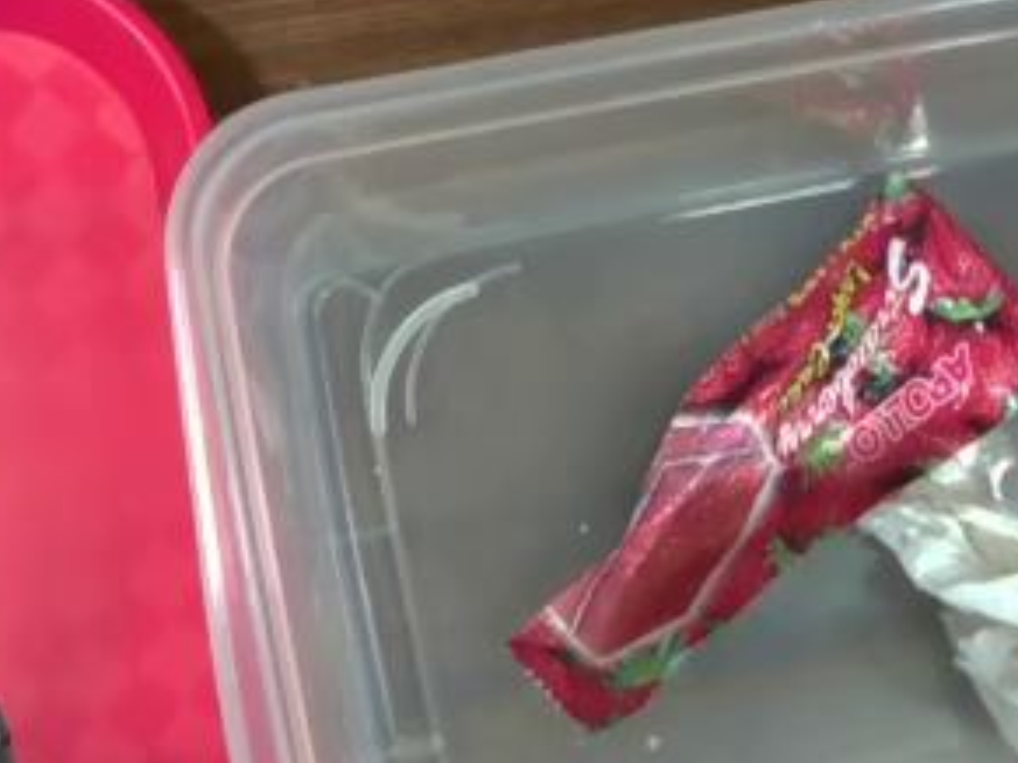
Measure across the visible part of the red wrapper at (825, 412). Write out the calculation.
Actual size ≈ 13.4 cm
Opposite edges: (539, 676), (990, 262)
Size in pixels = √((990 - 539)² + (676 - 262)²) = 612 px
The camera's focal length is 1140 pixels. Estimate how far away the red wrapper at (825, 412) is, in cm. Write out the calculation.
Depth = focal length × actual size / size in pixels = 1140 × 13.4 / 612 = 25.0 cm
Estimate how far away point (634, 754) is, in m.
0.249
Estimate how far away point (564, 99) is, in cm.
16.4
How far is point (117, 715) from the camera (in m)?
0.232
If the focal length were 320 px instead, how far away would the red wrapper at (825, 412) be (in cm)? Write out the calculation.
Depth = focal length × actual size / size in pixels = 320 × 13.4 / 612 = 7.0 cm
